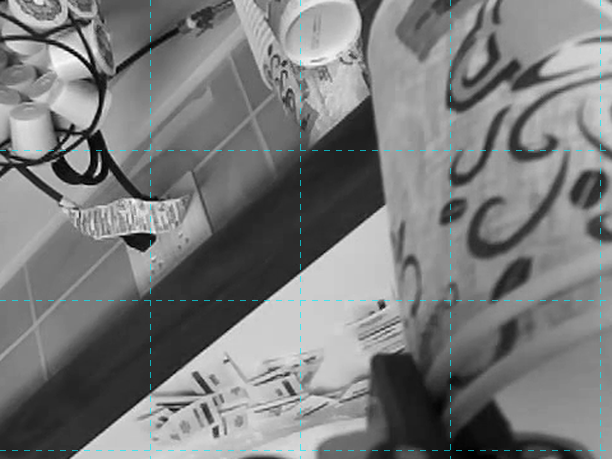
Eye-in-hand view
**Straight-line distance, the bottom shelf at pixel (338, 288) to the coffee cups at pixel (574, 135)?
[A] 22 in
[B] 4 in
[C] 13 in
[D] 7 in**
[C] 13 in

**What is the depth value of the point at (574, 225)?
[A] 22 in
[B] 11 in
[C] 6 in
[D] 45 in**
[C] 6 in

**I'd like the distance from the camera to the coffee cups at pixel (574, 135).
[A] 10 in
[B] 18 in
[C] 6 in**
[C] 6 in

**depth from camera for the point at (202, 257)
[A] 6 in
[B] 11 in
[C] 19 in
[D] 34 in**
[C] 19 in

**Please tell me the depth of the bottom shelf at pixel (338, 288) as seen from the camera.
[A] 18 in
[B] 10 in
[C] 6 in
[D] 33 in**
[A] 18 in

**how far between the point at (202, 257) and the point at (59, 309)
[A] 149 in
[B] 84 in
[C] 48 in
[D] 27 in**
[D] 27 in

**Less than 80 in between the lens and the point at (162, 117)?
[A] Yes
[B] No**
[A] Yes

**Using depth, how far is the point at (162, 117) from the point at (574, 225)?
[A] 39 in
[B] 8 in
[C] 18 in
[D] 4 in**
[A] 39 in

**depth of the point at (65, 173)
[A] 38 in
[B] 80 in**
[A] 38 in

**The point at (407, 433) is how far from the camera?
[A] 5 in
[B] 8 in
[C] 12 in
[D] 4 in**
[A] 5 in

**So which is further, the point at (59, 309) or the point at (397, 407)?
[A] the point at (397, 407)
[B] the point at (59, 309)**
[B] the point at (59, 309)

